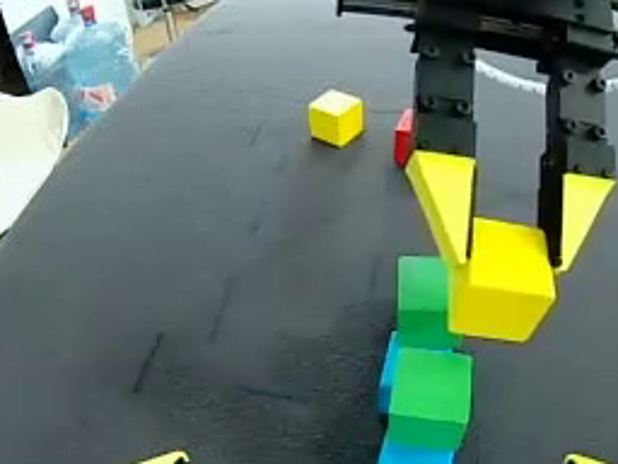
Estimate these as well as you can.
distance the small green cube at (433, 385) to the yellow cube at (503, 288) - 5.2cm
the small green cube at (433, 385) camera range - 19.4cm
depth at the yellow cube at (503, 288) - 16.4cm
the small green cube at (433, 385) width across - 3.0cm
